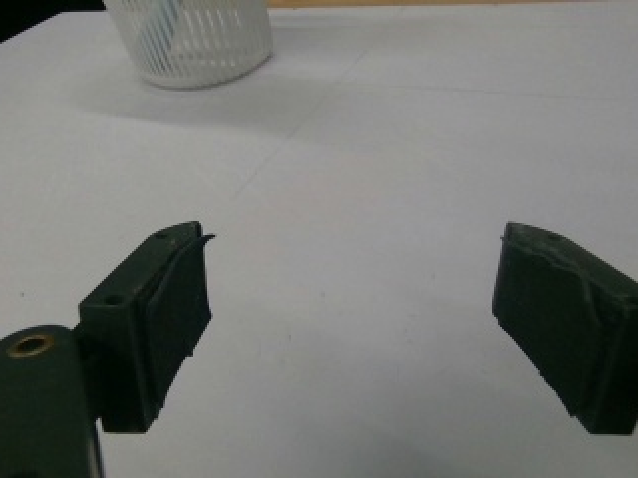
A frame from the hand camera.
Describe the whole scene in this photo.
A pale, mostly empty surface with faint creases fills most of the view. Two gripper jaws reach in from the left and right sides, spread apart with nothing between them. A slotted container is partly visible near the upper left, cut off by the top edge.
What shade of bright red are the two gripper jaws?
Not red; they're very dark, nearly black.
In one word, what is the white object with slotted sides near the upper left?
Basket
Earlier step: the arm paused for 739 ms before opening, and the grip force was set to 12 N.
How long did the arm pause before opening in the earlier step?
The arm paused for 739 ms.
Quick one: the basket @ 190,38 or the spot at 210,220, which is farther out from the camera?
The basket @ 190,38
